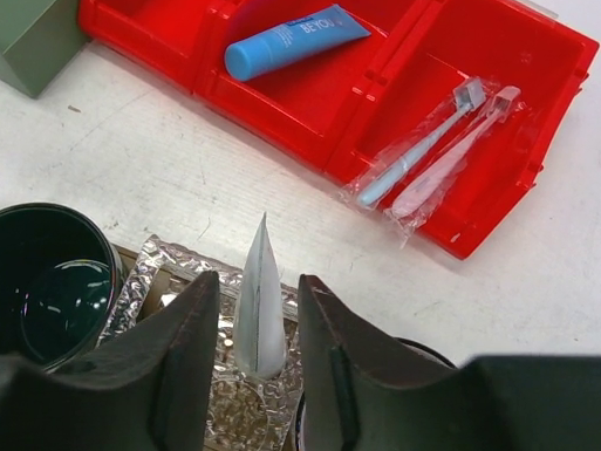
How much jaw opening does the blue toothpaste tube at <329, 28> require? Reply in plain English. About 2.9 centimeters across.
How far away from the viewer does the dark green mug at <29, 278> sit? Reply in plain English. Approximately 29.3 centimeters.
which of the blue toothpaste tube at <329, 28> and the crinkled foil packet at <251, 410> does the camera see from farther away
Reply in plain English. The blue toothpaste tube is further away.
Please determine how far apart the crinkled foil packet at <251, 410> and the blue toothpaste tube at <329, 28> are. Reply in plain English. About 30.3 centimeters.
